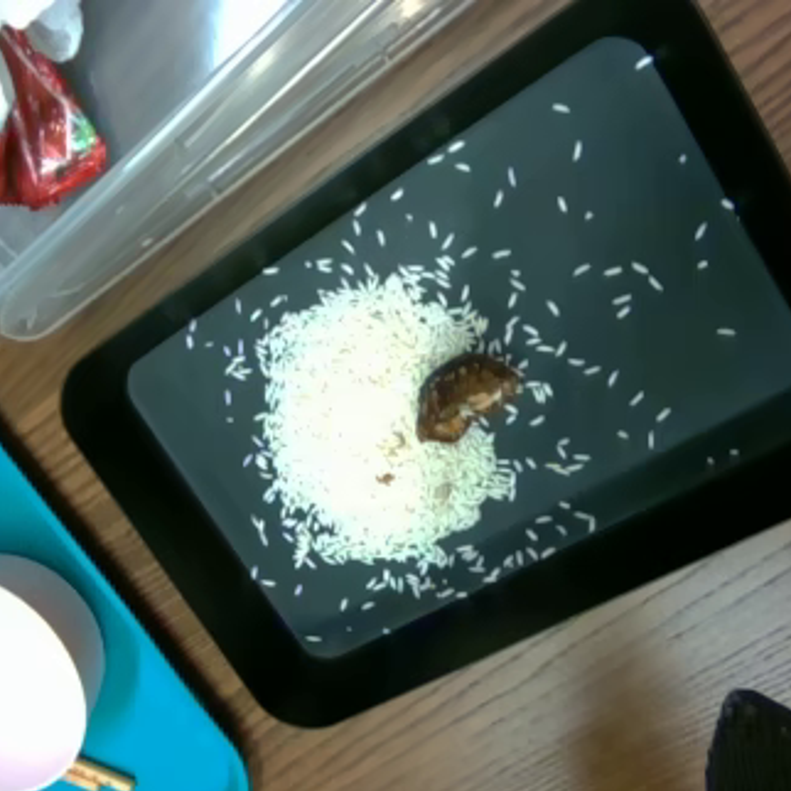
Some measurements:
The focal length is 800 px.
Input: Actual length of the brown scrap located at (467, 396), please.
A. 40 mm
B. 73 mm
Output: A. 40 mm
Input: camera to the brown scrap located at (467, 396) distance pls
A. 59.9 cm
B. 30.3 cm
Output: B. 30.3 cm
